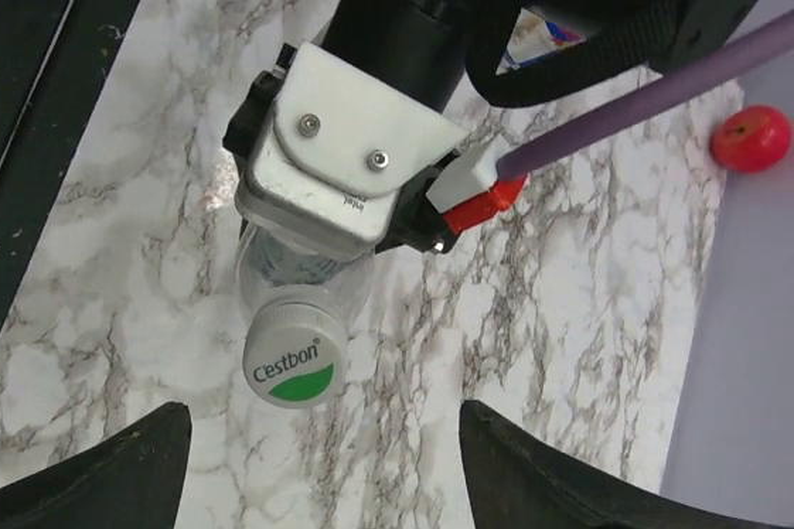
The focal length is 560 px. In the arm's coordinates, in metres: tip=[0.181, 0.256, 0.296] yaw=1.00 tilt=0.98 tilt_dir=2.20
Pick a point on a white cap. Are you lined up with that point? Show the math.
White cap: pixel (295, 350)
Going straight down, the gripper lands at: (287, 407)
Error right in the image ≈ -0.001 m
Error up in the image ≈ 0.017 m
Image right, in the arm's axes = (cos(yaw), sin(yaw)) = (cos(1.00), sin(1.00)) = (0.540, 0.841)
Image up, in the arm's axes = (-sin(yaw), cos(yaw)) = (-0.841, 0.540)
Move = error right × image right + error up × image up = -0.001 × (0.540, 0.841) + 0.017 × (-0.841, 0.540) = (-0.015, 0.008) m
New position = tip + move = (0.181, 0.256) + (-0.015, 0.008) = (0.166, 0.264) m
Distance to move = √((-0.015)² + 0.008²) = 0.017 m
Lined up (within 0.02 m)? 0.017 < 0.02, so yes
